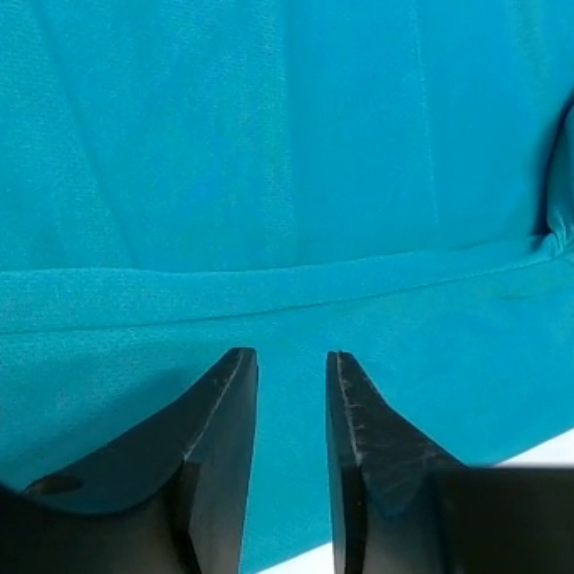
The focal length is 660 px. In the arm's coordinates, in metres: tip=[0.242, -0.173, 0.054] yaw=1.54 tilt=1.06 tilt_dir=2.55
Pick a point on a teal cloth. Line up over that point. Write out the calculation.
Teal cloth: pixel (121, 133)
Going straight down, the gripper lands at: (199, 348)
Offset right in the picture ≈ -0.021 m
Offset up in the picture ≈ 0.055 m
Picture right, in the arm's axes = (cos(yaw), sin(yaw)) = (cos(1.54), sin(1.54)) = (0.031, 1.000)
Picture up, in the arm's axes = (-sin(yaw), cos(yaw)) = (-1.000, 0.031)
Move = offset right · picture right + offset up · picture up = -0.021 · (0.031, 1.000) + 0.055 · (-1.000, 0.031) = (-0.056, -0.019) m
Target = tip + move = (0.242, -0.173) + (-0.056, -0.019) = (0.186, -0.192) m
Length of the move = √((-0.056)² + (-0.019)²) = 0.059 m
Lined up to begin with (within 0.02 m)? 0.059 ≥ 0.02, so no
